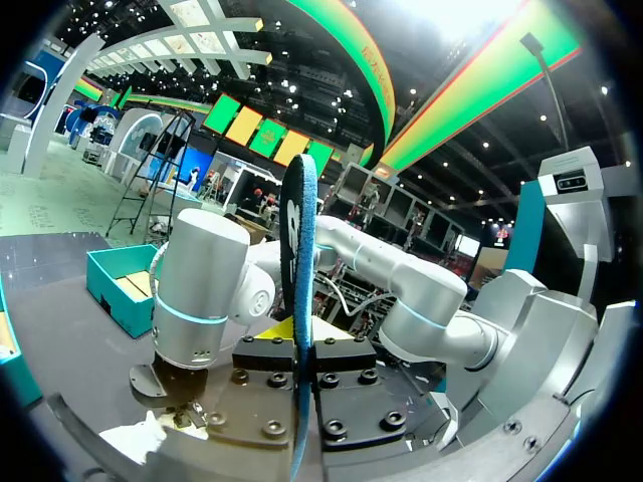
Taking pixel (x=460, y=167) as the reference, how far behind it is pixel (x=325, y=117) in depth? No need to be exact. -> ~4 ft
Give me the range from the camera to pixel (x=371, y=179). No need to be exact. -> ~8 ft
Compute the depth of pixel (x=436, y=178) in camera coordinates. No need to be exact. -> ~20 ft
How far off is pixel (x=337, y=112) from whoever took this picture? No need to be exact. -> ~19 ft
How far away does pixel (x=233, y=87) sit from the point where this was shot? No need to be exact. -> ~18 ft
pixel (x=184, y=332) further than 1 ft from cam
Yes or no? -> no
